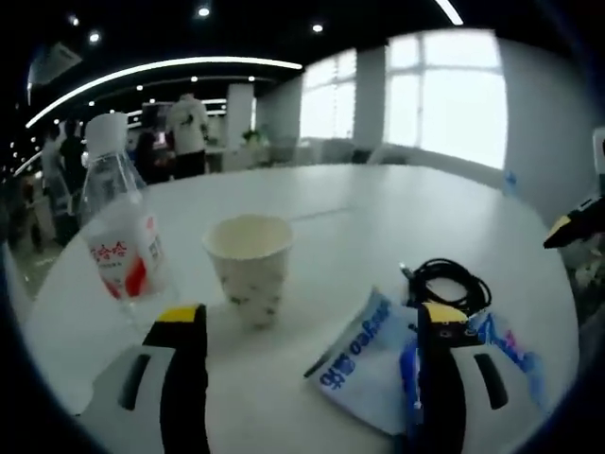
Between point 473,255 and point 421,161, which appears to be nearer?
point 473,255

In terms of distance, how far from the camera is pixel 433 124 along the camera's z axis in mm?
1907

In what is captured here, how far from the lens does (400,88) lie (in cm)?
211.2

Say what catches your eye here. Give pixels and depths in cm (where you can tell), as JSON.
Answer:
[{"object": "clear water bottle", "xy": [118, 228]}, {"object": "paper cup", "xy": [250, 265], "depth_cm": 11.9}]

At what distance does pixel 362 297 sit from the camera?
0.193 metres

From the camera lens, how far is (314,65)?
3408 mm

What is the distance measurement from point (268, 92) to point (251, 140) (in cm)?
347.9

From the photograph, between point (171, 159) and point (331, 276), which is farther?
point (171, 159)

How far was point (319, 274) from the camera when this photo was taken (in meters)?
0.227

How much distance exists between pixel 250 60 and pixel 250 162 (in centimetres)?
223.8

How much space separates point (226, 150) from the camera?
254.2cm

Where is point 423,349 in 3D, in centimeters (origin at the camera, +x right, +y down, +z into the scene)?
(5.2, 5.9, 6.9)

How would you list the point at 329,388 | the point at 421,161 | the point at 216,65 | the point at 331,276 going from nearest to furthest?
the point at 329,388
the point at 331,276
the point at 421,161
the point at 216,65

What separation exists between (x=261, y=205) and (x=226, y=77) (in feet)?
16.964

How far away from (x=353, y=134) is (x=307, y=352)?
3347 millimetres

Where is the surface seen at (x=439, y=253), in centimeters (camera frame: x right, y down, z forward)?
(20.4, 5.0, 26.8)

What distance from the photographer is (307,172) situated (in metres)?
0.867

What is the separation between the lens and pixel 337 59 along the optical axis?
9.351 feet
